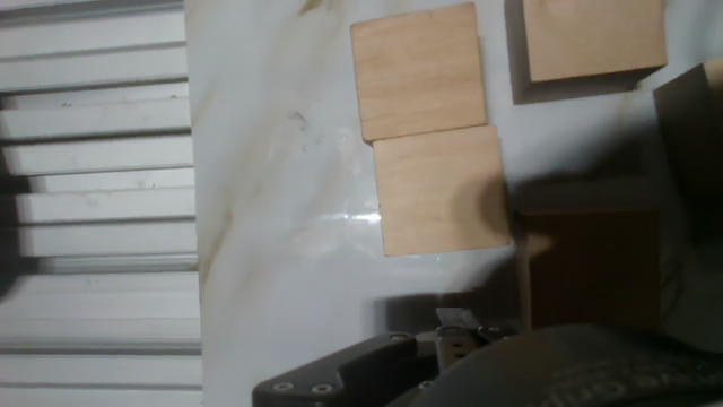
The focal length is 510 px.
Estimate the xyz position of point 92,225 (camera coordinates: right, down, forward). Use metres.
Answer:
(-0.151, 0.011, 0.280)

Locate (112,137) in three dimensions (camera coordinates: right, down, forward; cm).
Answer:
(-13.9, -3.7, 27.9)

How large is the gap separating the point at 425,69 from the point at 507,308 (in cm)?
12.1

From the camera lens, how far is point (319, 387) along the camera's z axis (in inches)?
4.24

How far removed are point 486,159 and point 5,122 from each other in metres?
0.266

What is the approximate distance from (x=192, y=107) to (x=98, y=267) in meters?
0.102

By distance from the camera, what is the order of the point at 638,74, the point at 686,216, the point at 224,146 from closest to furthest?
1. the point at 638,74
2. the point at 686,216
3. the point at 224,146

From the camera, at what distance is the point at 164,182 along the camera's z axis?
0.275 meters

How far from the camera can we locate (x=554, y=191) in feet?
0.802

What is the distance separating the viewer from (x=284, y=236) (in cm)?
26.3

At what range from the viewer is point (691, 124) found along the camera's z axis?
8.21 inches

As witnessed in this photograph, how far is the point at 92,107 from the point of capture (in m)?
0.279

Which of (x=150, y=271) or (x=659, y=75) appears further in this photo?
(x=150, y=271)

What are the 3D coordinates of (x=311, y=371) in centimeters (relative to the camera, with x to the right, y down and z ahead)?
(-1.3, 3.8, 11.7)

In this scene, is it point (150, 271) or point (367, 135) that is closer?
point (367, 135)

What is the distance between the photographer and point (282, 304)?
26.4cm

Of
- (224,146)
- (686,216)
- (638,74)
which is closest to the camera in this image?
(638,74)

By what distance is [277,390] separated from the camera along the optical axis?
106 mm

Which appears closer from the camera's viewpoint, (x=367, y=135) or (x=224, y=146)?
(x=367, y=135)

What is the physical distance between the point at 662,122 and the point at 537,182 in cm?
6.1

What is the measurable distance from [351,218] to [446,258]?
51mm

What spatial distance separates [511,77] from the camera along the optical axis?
24.3 cm

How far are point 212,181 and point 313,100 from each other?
0.224ft
